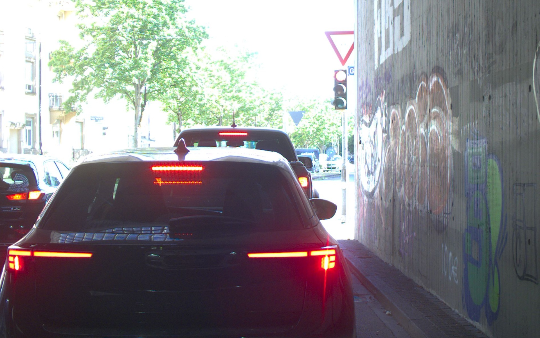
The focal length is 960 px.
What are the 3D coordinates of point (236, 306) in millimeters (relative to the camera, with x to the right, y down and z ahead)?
(-141, 623, 4303)

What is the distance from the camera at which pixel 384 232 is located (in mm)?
13423

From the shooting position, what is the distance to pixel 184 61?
2241 inches

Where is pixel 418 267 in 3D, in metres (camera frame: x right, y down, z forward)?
(1.67, 1.13, 10.72)

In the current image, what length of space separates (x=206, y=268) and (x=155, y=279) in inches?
9.0

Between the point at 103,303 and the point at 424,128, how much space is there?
21.6ft

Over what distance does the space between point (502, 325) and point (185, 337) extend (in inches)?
141

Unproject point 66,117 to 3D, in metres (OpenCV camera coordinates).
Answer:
(-12.95, -3.06, 61.98)

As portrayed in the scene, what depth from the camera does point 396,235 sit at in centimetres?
1224

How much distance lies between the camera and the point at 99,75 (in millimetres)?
58376

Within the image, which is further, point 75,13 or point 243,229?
point 75,13

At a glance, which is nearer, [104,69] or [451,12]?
[451,12]

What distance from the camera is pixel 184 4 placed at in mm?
54707

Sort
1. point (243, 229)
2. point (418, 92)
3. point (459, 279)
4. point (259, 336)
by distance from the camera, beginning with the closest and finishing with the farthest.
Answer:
point (259, 336)
point (243, 229)
point (459, 279)
point (418, 92)

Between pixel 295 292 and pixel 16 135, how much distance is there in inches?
2122

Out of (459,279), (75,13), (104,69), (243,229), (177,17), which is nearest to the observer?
(243,229)

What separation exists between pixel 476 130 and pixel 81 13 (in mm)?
58707

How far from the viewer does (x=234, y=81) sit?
6652cm

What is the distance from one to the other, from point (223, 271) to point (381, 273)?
7.58m

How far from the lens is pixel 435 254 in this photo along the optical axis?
9736mm

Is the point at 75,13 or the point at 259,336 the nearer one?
the point at 259,336

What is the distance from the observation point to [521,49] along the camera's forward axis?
6.68 meters

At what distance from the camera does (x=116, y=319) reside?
13.9 ft
